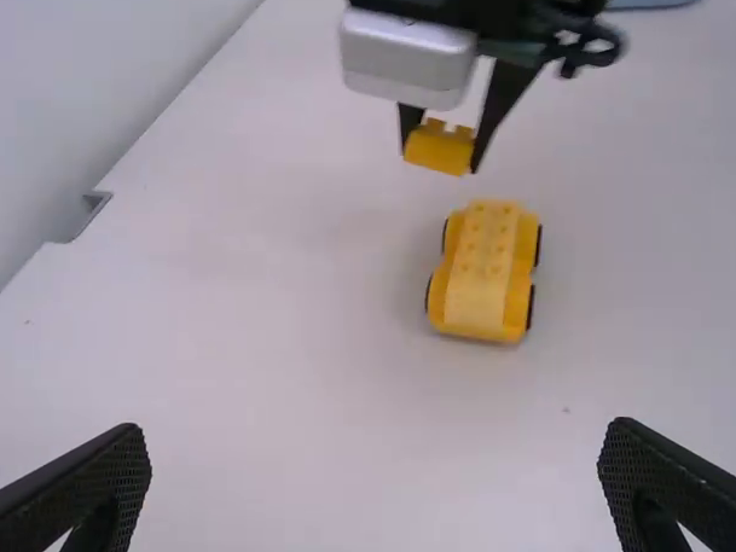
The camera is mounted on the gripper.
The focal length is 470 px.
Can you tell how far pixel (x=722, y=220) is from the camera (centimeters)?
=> 29.8
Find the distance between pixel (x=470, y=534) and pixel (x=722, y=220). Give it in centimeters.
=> 25.1
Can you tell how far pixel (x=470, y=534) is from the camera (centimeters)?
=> 21.8
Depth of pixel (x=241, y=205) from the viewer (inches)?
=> 15.7
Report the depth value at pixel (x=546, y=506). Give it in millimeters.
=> 218
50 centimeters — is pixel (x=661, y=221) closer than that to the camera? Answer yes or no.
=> yes
